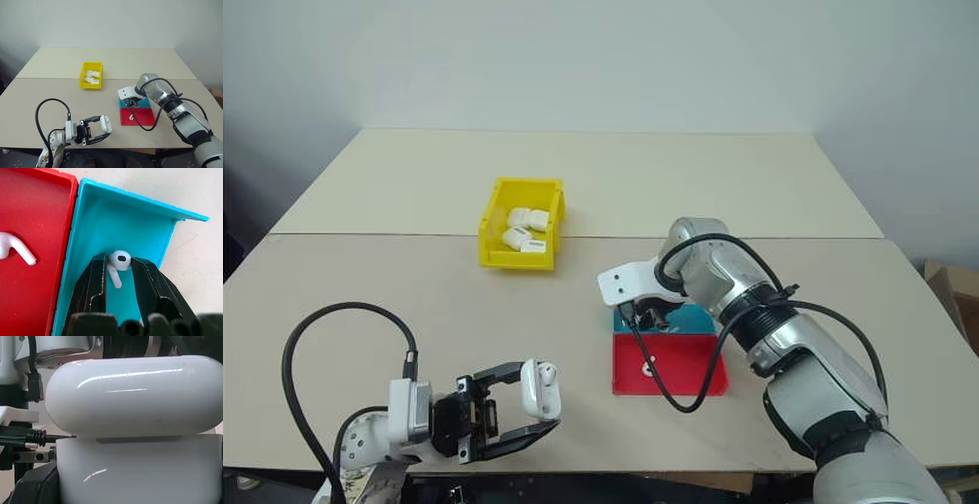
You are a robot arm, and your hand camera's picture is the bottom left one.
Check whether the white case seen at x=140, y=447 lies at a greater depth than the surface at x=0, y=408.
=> nope
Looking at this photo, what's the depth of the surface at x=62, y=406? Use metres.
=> Looks like 0.078 metres.
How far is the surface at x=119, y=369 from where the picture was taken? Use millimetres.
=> Maybe 78 millimetres.
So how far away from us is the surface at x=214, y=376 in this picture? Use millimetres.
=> The camera is 76 millimetres from the surface at x=214, y=376.
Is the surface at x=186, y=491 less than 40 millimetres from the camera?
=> nope
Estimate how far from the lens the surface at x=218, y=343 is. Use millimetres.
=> About 273 millimetres from the camera.
